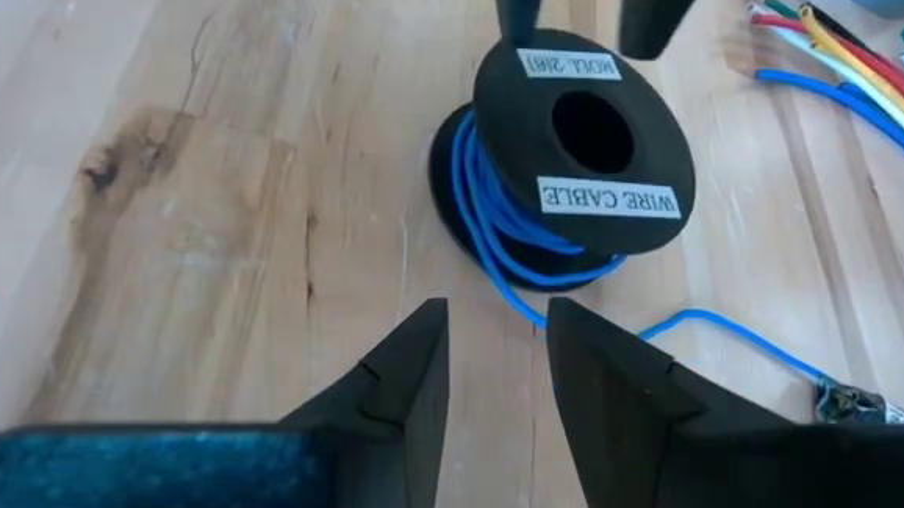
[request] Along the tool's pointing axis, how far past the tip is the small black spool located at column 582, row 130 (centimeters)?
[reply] approximately 4.5 centimeters
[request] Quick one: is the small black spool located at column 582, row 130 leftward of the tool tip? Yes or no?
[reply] no
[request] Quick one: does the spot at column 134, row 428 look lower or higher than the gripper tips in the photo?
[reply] lower
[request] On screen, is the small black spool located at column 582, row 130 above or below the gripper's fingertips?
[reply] above
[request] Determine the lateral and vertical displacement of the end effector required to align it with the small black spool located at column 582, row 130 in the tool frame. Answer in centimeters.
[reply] 2.6 centimeters to the right; 3.5 centimeters up
